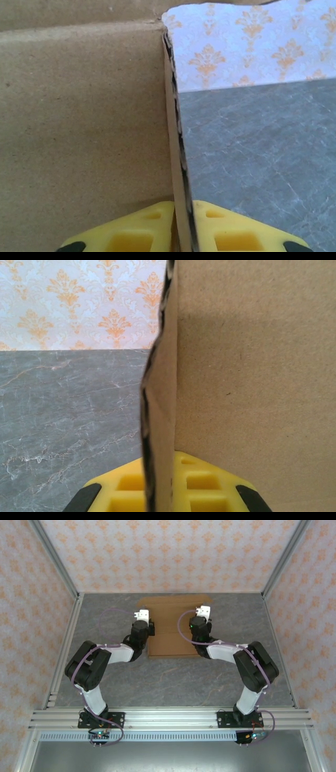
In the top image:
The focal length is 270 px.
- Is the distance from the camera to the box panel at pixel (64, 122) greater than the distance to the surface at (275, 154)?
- No.
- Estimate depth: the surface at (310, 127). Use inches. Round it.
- I'd estimate 14 inches.
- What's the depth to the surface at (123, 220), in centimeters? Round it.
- About 8 centimeters from the camera.
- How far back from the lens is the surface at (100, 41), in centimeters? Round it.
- About 7 centimeters.
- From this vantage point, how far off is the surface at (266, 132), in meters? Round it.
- 0.35 meters from the camera.
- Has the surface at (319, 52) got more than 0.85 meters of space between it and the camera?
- No.
